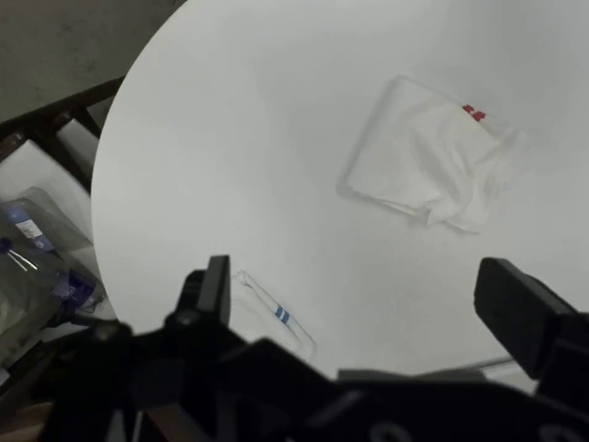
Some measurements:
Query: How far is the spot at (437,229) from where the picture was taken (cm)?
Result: 60.9 cm.
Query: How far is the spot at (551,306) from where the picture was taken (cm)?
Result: 13.3 cm.
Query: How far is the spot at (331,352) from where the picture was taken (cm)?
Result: 72.7 cm.
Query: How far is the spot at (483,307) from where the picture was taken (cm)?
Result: 16.2 cm.
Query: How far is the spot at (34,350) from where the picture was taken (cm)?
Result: 94.6 cm.
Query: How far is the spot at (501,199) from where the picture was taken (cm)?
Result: 57.8 cm.
